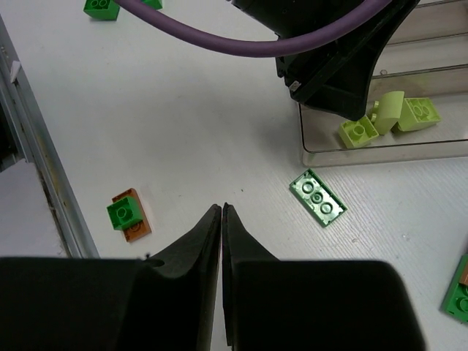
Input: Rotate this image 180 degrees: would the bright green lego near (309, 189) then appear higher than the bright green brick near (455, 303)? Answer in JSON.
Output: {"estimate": "no"}
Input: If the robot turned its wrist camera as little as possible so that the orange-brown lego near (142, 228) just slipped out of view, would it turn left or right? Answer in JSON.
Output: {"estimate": "right"}
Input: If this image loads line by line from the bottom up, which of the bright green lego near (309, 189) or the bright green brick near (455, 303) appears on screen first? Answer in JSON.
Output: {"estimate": "the bright green brick"}
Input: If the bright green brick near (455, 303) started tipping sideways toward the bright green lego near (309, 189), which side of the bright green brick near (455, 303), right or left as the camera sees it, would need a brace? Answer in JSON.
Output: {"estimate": "left"}
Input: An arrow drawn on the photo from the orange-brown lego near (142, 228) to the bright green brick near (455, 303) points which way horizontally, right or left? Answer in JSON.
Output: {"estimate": "right"}
